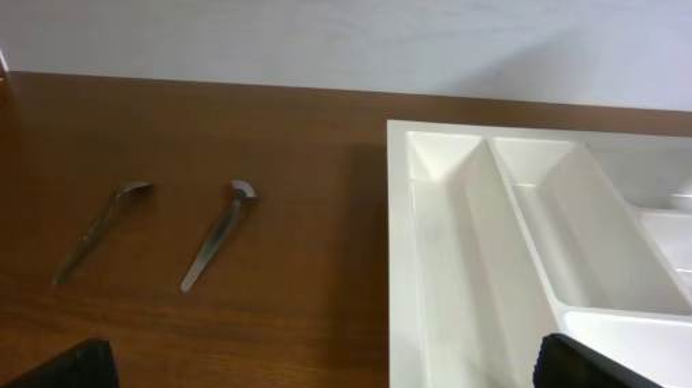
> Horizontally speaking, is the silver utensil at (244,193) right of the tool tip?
no
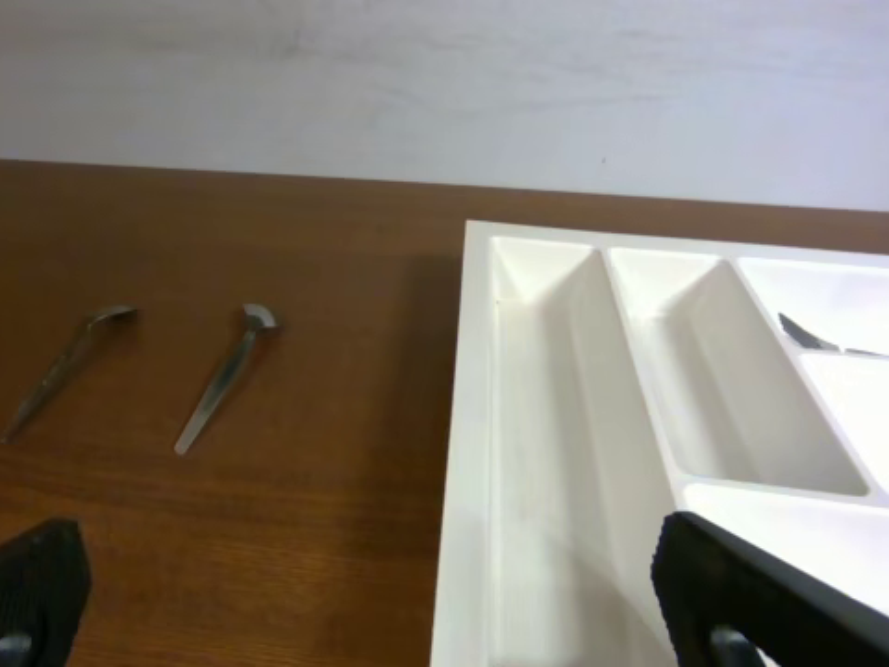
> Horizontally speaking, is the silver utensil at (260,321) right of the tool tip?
no
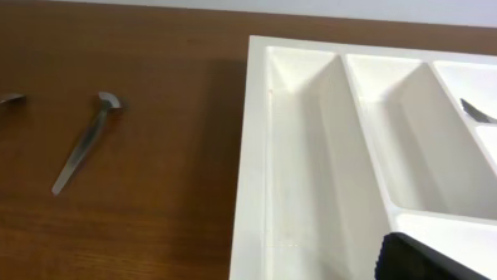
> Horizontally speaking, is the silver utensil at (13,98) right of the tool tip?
no
